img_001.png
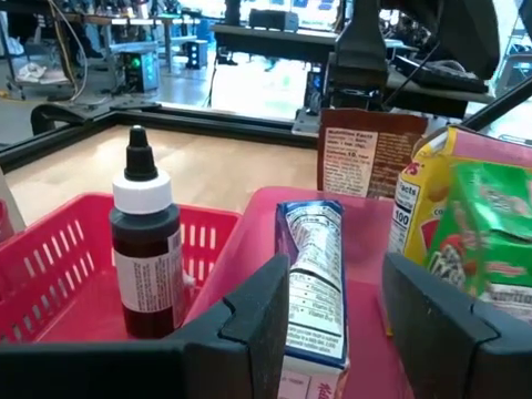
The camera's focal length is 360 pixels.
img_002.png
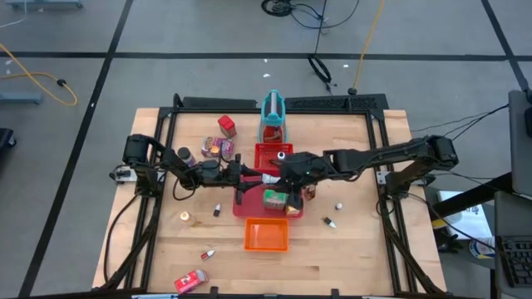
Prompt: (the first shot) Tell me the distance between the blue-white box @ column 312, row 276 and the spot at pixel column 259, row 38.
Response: I'd say 956 mm.

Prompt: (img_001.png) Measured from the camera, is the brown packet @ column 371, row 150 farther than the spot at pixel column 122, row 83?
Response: No

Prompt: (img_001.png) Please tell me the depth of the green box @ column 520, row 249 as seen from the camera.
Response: It's 102 mm away.

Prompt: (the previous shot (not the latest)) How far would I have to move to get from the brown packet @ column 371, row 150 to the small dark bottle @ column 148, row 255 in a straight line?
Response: approx 179 mm

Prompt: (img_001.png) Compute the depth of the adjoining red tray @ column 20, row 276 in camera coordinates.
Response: The adjoining red tray @ column 20, row 276 sits about 203 mm away.

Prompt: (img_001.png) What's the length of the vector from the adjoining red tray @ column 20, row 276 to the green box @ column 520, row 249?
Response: Straight line: 233 mm.

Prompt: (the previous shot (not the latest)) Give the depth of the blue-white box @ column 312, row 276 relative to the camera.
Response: Its depth is about 144 mm.

